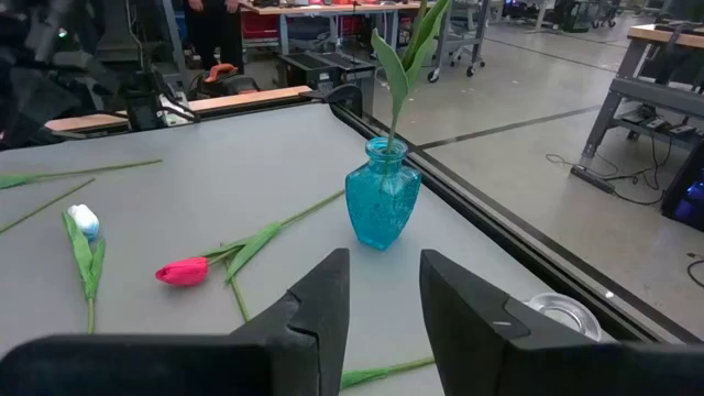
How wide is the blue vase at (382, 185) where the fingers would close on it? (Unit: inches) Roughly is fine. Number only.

3

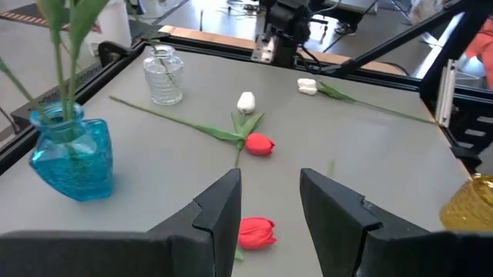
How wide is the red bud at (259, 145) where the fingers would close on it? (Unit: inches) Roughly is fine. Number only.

2

